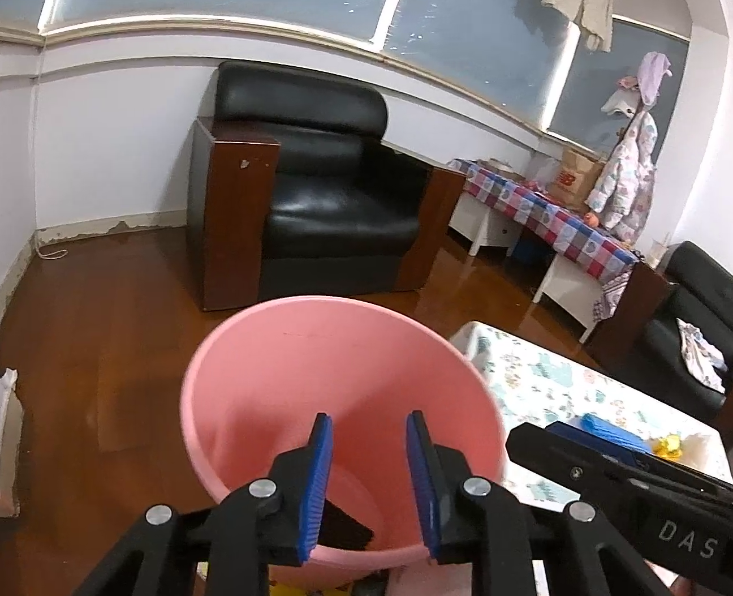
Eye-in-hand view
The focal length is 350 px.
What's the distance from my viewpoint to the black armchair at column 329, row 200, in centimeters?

115.2 centimeters

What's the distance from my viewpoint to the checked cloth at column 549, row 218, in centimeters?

161.8 centimeters

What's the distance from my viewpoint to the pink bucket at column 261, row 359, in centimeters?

29.1 centimeters

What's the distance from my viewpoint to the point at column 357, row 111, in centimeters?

143.3 centimeters

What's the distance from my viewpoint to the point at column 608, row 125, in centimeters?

181.7 centimeters

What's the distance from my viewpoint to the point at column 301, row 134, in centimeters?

132.4 centimeters

